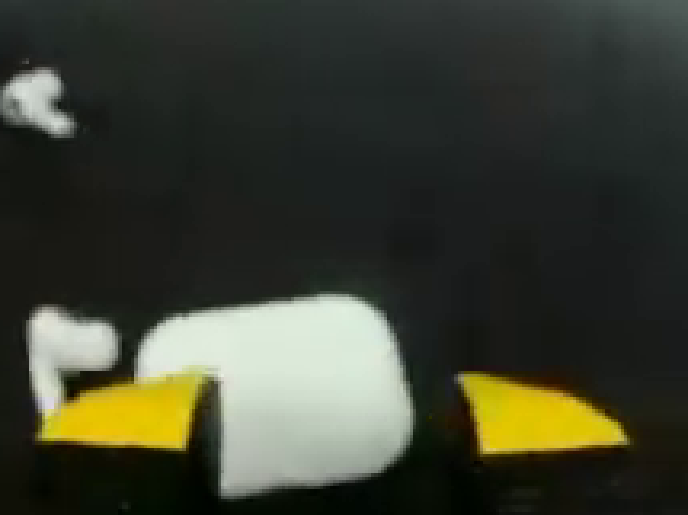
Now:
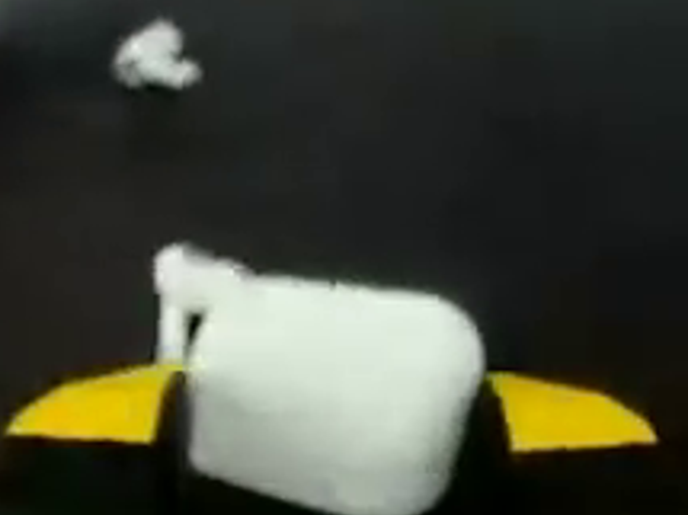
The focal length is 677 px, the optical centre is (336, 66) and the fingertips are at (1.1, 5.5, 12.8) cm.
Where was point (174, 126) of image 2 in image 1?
[47, 172]
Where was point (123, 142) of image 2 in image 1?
out of view
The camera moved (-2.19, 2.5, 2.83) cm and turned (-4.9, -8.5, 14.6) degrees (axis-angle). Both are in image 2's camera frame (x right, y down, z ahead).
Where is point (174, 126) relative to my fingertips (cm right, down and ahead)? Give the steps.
In image 1: (47, 172)
Lens distortion: too large to triangulate
Depth ≈ 19.7 cm
Right of the camera = (x - centre x) · depth / focal length = (174 - 336) · 19.7 / 677 = -4.7 cm
Down from the camera = (y - centre y) · depth / focal length = (126 - 66) · 19.7 / 677 = 1.7 cm
Offset = (right, down, depth) - fingertips = (-4.7, 1.7, 19.7) - (1.1, 5.5, 12.8) = (-5.8, -3.8, 6.9) cm
Between the fingers? no
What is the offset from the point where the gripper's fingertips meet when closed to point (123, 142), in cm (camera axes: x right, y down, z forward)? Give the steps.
In image 1: out of view, so can't triangulate
Depth ≈ 20.0 cm
Right of the camera ≈ -6.6 cm
Down from the camera ≈ 2.3 cm
Offset = (right, down, depth) - fingertips = (-6.6, 2.3, 20.0) - (1.1, 5.5, 12.8) = (-7.7, -3.2, 7.2) cm
Between the fingers? no
